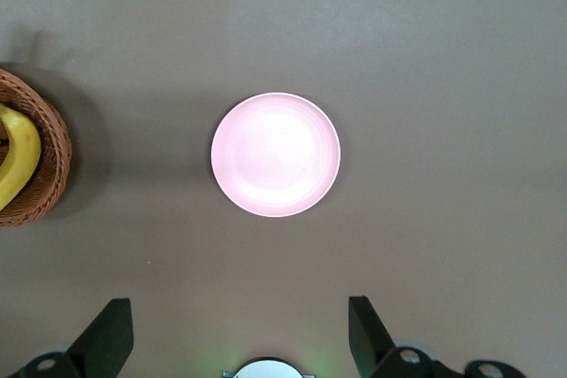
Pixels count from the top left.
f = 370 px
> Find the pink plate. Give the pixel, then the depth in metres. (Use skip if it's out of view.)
(274, 153), 0.57 metres
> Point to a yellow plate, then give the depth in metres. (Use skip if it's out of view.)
skip
